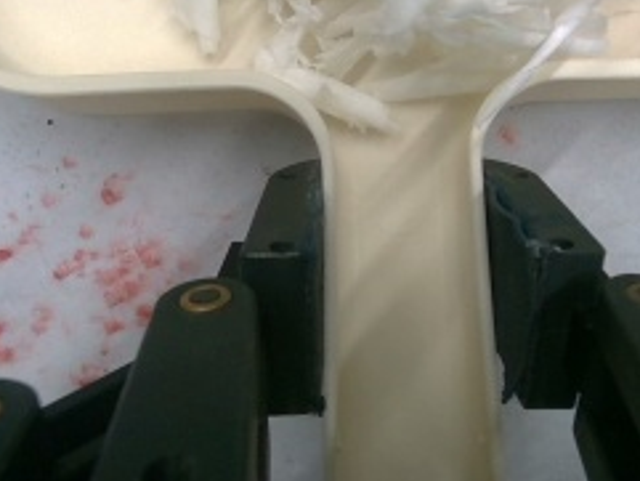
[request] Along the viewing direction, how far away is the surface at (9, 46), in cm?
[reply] 11.2 centimeters
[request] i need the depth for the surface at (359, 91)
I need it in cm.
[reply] 10.1 centimeters
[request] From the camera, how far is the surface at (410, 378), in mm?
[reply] 100 millimeters
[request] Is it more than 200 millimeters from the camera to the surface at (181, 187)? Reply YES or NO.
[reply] NO
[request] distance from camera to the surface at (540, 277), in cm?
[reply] 6.9 centimeters
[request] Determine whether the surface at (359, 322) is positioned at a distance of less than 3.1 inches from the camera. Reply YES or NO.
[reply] NO
